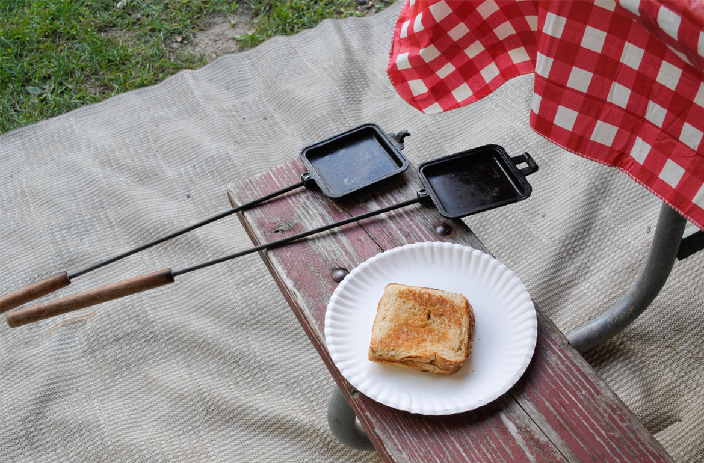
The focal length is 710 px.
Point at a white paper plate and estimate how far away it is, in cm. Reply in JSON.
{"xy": [443, 273], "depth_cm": 80.2}
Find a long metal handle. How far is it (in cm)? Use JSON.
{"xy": [164, 274], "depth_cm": 77.4}
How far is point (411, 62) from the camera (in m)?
0.864
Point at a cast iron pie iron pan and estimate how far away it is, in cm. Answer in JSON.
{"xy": [441, 189], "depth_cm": 89.0}
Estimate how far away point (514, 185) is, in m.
0.871
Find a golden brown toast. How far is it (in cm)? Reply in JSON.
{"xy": [422, 329], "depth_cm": 74.3}
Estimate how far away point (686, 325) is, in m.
1.174
